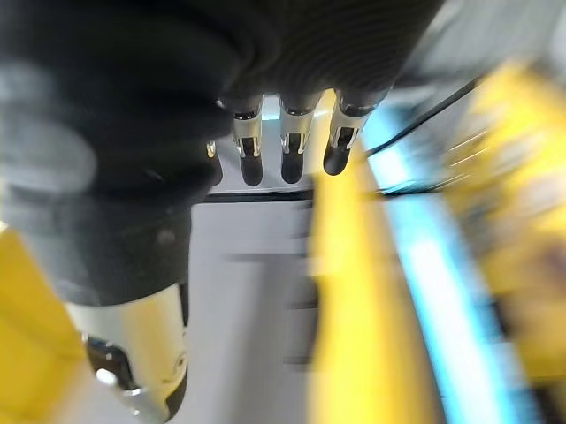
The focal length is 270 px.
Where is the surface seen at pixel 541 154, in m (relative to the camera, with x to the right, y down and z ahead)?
(0.540, -0.141, 0.534)

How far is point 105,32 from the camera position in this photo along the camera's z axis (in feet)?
0.12

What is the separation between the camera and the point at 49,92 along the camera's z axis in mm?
42

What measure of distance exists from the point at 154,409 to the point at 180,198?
118 millimetres

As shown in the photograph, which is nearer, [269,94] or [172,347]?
[269,94]

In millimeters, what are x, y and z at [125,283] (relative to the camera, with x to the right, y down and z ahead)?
(-41, 16, 72)

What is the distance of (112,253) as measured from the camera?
0.218ft

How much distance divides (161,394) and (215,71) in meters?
0.13

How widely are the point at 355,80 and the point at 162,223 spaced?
58 mm

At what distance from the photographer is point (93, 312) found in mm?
77

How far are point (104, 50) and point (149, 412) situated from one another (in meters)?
0.15

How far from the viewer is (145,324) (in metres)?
0.08

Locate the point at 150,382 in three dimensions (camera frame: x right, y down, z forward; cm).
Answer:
(-5.1, 6.5, 10.8)

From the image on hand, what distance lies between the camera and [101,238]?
6.3 centimetres

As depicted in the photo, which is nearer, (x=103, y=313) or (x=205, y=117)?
(x=205, y=117)

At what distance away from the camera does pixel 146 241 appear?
6.8cm

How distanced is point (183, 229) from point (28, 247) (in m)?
0.04

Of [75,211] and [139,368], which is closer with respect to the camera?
[75,211]

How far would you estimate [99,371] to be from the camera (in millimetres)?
97

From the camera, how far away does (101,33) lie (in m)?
0.04
